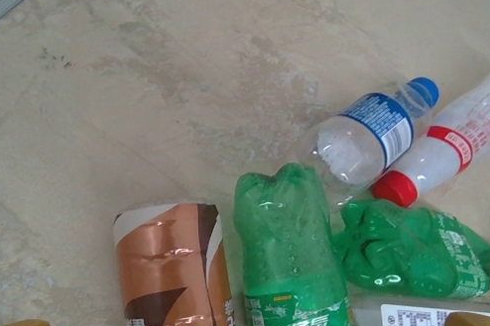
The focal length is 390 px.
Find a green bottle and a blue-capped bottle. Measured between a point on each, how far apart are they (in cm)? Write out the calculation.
Green bottle: pixel (295, 284), depth ≈ 20.9 cm
Blue-capped bottle: pixel (356, 145), depth ≈ 25.6 cm
Offset across the image ≈ 9.4 cm
Depth offset = 25.6 − 20.9 = 4.7 cm
Straight-line distance = √(offset across the image² + depth offset²) = √(9.4² + 4.7²) = 10.5 cm
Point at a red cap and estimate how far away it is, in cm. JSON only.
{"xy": [394, 187], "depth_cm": 29.2}
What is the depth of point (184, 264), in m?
0.19
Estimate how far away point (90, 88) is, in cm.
27.4
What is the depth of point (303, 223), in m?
0.22
